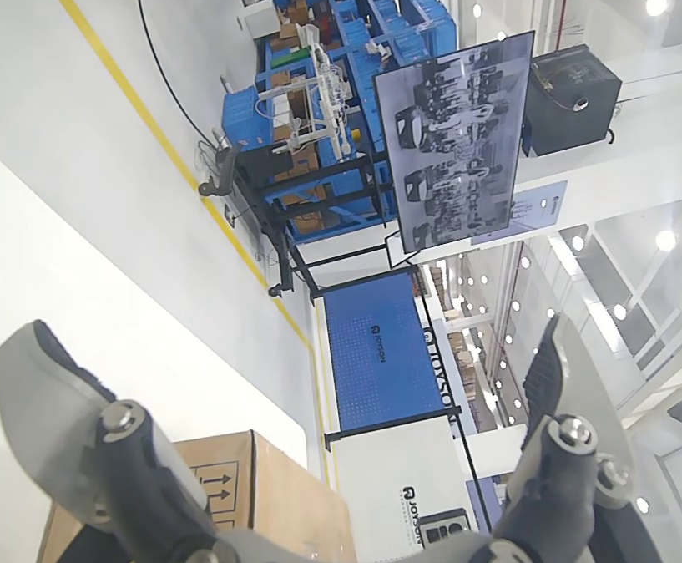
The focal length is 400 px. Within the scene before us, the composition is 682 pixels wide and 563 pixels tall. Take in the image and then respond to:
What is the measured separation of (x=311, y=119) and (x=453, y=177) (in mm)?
1070

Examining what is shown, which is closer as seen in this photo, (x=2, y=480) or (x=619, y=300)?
(x=2, y=480)

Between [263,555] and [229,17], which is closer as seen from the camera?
[263,555]

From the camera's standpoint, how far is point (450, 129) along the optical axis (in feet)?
7.292

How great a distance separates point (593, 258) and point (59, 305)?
6258mm

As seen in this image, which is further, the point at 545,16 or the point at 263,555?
the point at 545,16

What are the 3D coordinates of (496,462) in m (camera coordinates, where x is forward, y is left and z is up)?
(5.207, -2.118, -2.463)

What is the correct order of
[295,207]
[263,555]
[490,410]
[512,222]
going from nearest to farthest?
[263,555] → [295,207] → [512,222] → [490,410]

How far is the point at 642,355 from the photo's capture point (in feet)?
16.160

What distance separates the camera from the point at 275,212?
9.683ft

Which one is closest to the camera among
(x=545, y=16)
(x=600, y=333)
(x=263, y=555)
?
(x=263, y=555)

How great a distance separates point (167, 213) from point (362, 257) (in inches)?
87.25

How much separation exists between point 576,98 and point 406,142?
72.11 inches

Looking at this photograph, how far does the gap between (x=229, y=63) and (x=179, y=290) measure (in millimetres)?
2562

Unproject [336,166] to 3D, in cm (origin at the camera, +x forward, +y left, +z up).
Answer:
(260.2, 2.6, 73.3)

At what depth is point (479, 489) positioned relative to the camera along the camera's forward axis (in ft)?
9.172

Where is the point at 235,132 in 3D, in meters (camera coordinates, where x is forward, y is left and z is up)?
(2.831, 0.727, 1.029)

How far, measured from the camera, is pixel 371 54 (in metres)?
3.918

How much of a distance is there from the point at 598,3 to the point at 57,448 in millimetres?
6019

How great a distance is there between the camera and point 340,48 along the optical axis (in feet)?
14.045

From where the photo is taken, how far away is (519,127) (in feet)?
7.372

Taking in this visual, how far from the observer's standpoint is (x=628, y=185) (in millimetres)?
3464

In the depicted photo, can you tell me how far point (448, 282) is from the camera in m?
6.093
